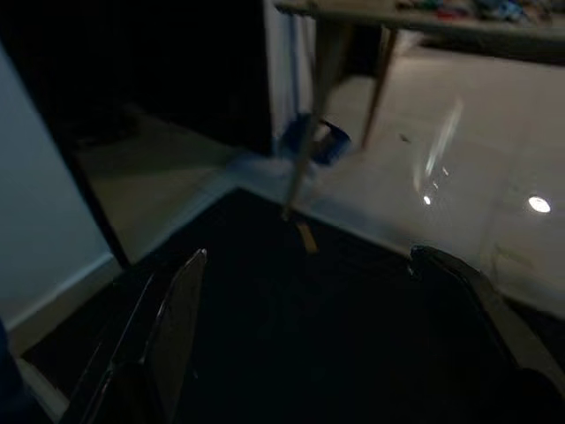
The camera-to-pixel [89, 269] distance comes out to 111cm.
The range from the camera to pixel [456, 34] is 70cm.
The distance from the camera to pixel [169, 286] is 8cm.
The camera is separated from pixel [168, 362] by 7cm.
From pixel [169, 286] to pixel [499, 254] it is 125cm.
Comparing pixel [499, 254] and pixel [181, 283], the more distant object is pixel [499, 254].
